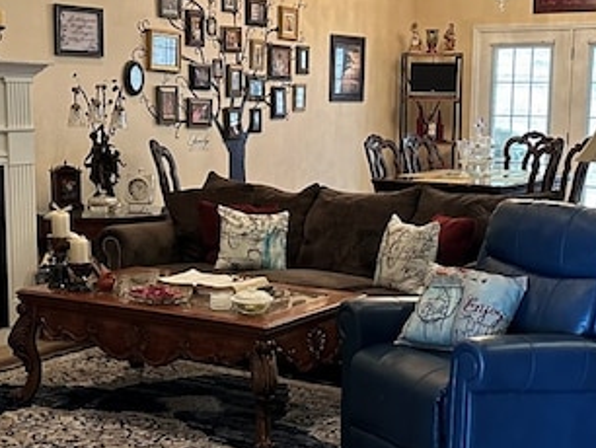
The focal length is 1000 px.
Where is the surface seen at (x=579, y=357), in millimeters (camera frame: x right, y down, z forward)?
(912, 432, 3190)

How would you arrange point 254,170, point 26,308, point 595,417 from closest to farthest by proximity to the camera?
point 595,417
point 26,308
point 254,170

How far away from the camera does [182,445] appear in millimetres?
3953

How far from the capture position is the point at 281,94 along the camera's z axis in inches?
332

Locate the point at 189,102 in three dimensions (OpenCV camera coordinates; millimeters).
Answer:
(-807, -911, 7542)

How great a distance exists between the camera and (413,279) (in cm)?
476

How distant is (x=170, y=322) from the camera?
4011 millimetres

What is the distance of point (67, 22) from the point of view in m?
6.52

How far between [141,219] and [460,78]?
4.73 metres

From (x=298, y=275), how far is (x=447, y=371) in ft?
6.39

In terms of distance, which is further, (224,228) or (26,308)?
(224,228)

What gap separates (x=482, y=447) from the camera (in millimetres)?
3095

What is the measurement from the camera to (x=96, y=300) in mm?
4249

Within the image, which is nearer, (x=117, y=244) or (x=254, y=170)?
(x=117, y=244)

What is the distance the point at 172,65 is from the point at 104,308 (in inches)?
138

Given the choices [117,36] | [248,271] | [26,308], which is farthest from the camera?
[117,36]

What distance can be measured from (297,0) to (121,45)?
211 centimetres

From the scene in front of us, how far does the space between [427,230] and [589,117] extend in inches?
204

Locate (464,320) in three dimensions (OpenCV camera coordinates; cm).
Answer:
(59, 34, 349)

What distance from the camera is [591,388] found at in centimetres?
324

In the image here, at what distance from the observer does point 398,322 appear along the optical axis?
12.1ft

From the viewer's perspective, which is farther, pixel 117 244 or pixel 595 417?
pixel 117 244

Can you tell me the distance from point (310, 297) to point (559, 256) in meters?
1.20
